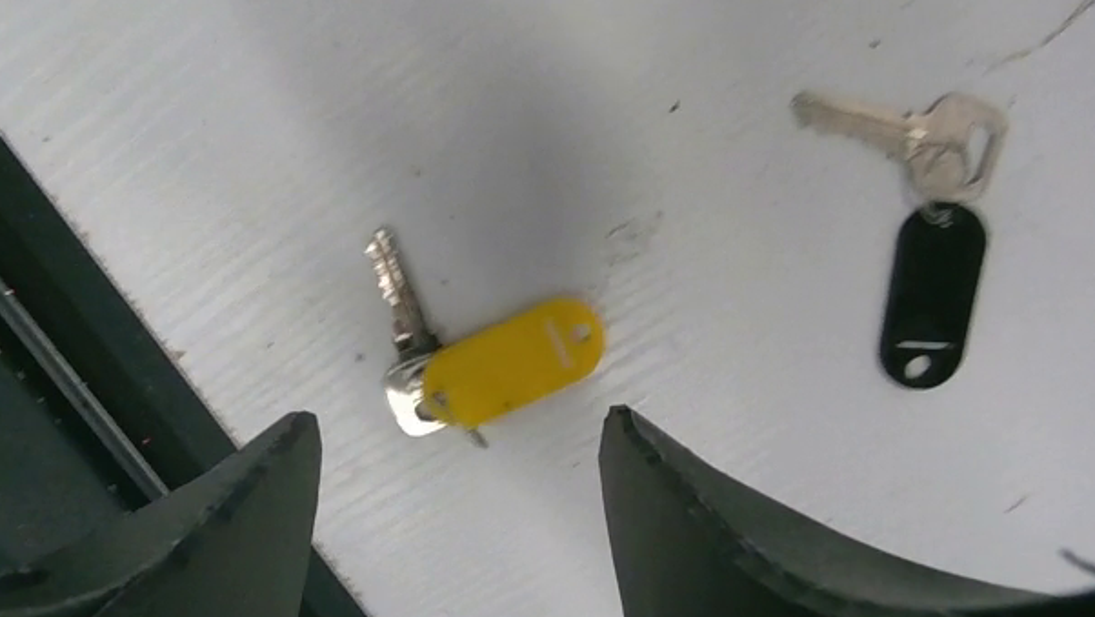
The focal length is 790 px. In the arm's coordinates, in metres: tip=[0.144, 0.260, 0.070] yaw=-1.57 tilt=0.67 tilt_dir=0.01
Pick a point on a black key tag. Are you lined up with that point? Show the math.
Black key tag: pixel (943, 241)
Spot straight below the gripper: (461, 360)
Error right in the picture ~ 0.119 m
Error up in the picture ~ 0.030 m
Picture right, in the arm's axes = (cos(yaw), sin(yaw)) = (cos(-1.57), sin(-1.57)) = (0.001, -1.000)
Picture up, in the arm's axes = (-sin(yaw), cos(yaw)) = (1.000, 0.001)
Move = error right * picture right + error up * picture up = 0.119 * (0.001, -1.000) + 0.030 * (1.000, 0.001) = (0.030, -0.119) m
Goal = tip + move = (0.144, 0.260) + (0.030, -0.119) = (0.174, 0.141) m
Length of the move = sqrt(0.030**2 + (-0.119)**2) = 0.123 m
Lined up (within 0.02 m)? 0.123 >= 0.02, so no
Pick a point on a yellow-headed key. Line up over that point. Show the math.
Yellow-headed key: pixel (530, 355)
Spot straight below the gripper: (461, 360)
Error right in the picture ~ 0.017 m
Error up in the picture ~ 0.001 m
Picture right, in the arm's axes = (cos(yaw), sin(yaw)) = (cos(-1.57), sin(-1.57)) = (0.001, -1.000)
Picture up, in the arm's axes = (-sin(yaw), cos(yaw)) = (1.000, 0.001)
Move = error right * picture right + error up * picture up = 0.017 * (0.001, -1.000) + 0.001 * (1.000, 0.001) = (0.001, -0.017) m
Goal = tip + move = (0.144, 0.260) + (0.001, -0.017) = (0.145, 0.243) m
Length of the move = sqrt(0.001**2 + (-0.017)**2) = 0.017 m
Lined up to begin with (within 0.02 m)? 0.017 < 0.02, so yes
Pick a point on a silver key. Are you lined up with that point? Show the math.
Silver key: pixel (926, 141)
Spot straight below the gripper: (461, 360)
Error right in the picture ~ 0.113 m
Error up in the picture ~ 0.054 m
Picture right, in the arm's axes = (cos(yaw), sin(yaw)) = (cos(-1.57), sin(-1.57)) = (0.001, -1.000)
Picture up, in the arm's axes = (-sin(yaw), cos(yaw)) = (1.000, 0.001)
Move = error right * picture right + error up * picture up = 0.113 * (0.001, -1.000) + 0.054 * (1.000, 0.001) = (0.054, -0.113) m
Goal = tip + move = (0.144, 0.260) + (0.054, -0.113) = (0.198, 0.147) m
Length of the move = sqrt(0.054**2 + (-0.113)**2) = 0.125 m
Lined up (within 0.02 m)? 0.125 >= 0.02, so no
